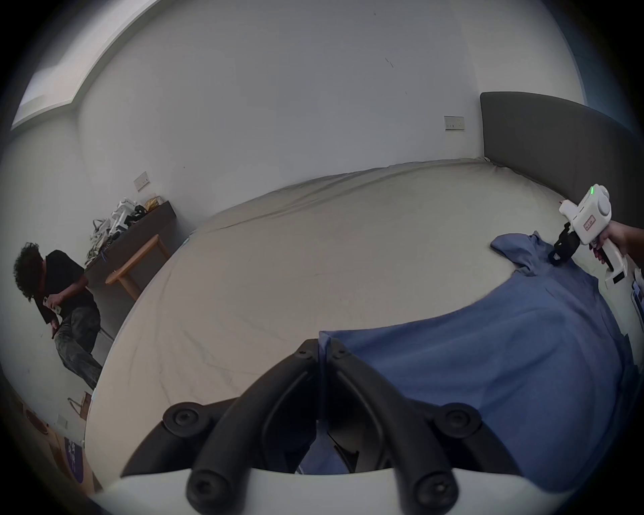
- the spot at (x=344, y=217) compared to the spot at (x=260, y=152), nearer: the spot at (x=344, y=217)
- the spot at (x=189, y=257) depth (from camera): 68.6 centimetres
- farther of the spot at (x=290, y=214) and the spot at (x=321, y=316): the spot at (x=290, y=214)
